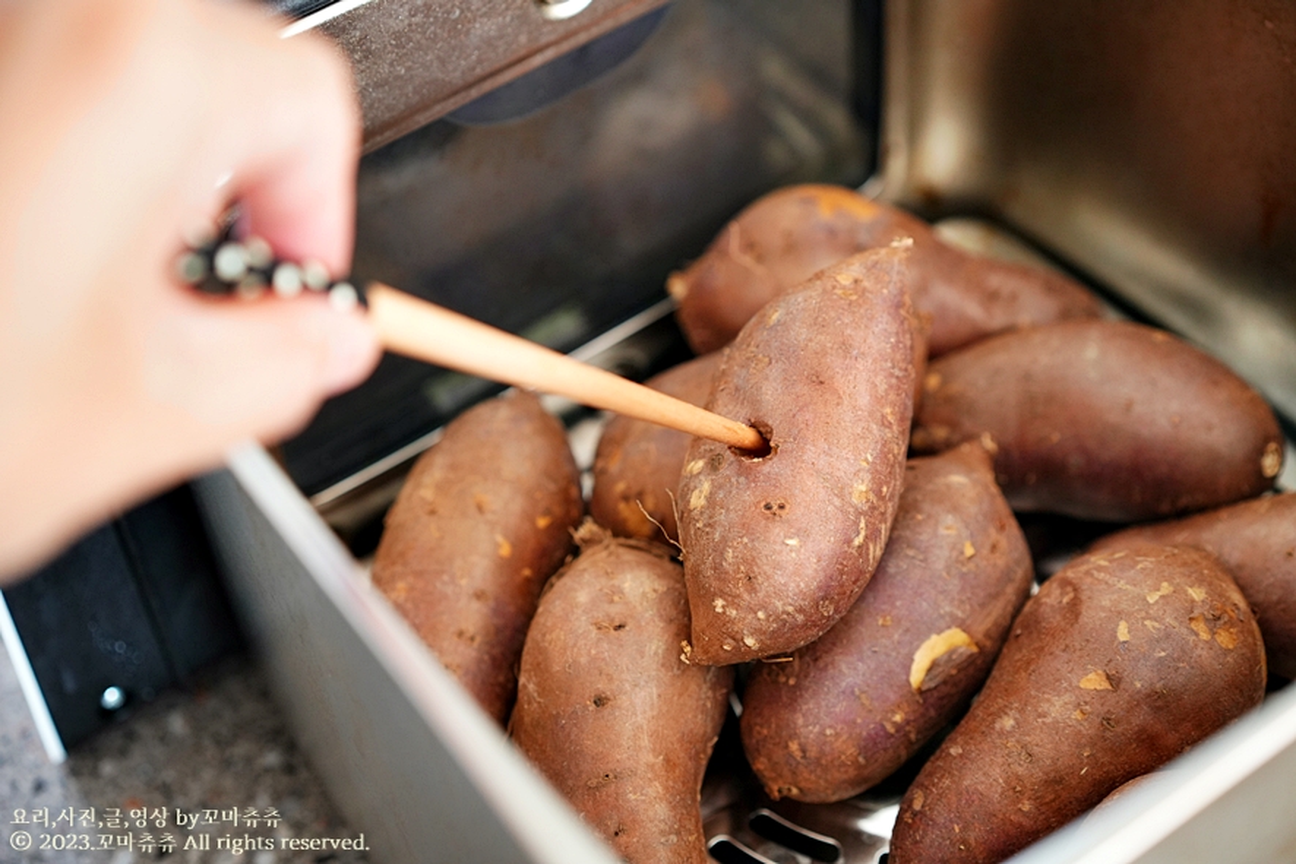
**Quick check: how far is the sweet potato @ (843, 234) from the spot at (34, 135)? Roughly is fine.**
352 millimeters

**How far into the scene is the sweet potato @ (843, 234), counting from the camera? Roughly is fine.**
609 millimeters

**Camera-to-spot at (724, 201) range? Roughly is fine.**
703 millimeters

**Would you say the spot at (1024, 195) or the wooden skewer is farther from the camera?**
The spot at (1024, 195)

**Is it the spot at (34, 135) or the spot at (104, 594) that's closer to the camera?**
The spot at (34, 135)

